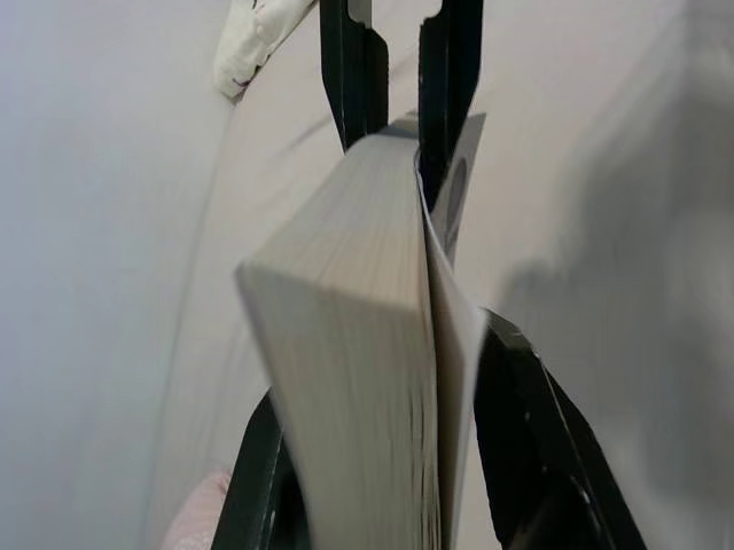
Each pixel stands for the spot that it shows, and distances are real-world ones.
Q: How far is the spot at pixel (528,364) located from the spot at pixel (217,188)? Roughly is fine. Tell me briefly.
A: Just about 95 centimeters.
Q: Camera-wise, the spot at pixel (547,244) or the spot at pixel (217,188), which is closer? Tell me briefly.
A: The spot at pixel (547,244), I think.
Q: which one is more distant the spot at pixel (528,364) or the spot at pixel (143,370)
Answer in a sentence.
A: That's the spot at pixel (143,370).
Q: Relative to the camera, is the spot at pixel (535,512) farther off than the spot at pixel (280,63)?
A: No
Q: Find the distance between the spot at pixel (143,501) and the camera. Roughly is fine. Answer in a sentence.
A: That's 86 centimeters.
